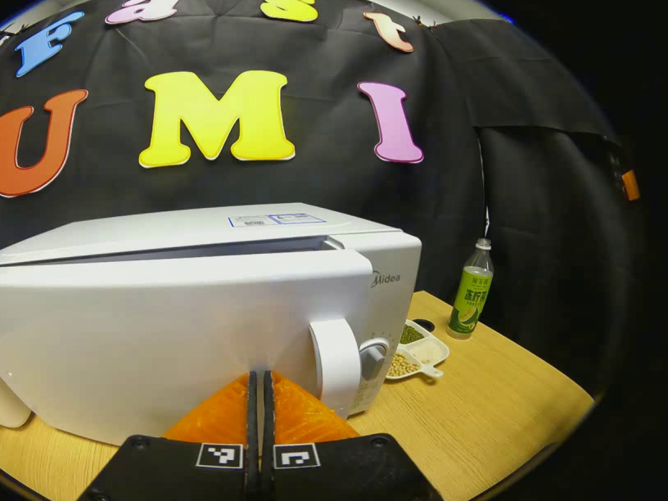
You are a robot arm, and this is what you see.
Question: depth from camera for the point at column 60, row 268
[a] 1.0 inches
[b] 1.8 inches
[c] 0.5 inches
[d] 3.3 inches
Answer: [d] 3.3 inches

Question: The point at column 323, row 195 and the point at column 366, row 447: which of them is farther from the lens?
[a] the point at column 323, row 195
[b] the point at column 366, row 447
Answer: [a] the point at column 323, row 195

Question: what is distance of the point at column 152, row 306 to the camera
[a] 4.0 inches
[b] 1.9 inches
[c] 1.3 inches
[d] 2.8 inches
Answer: [a] 4.0 inches

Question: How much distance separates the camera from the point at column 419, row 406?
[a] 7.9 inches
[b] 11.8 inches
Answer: [b] 11.8 inches

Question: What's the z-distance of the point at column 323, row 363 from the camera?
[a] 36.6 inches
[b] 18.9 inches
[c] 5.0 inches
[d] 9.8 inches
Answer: [c] 5.0 inches

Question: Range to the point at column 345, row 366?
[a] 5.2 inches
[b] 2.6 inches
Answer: [a] 5.2 inches

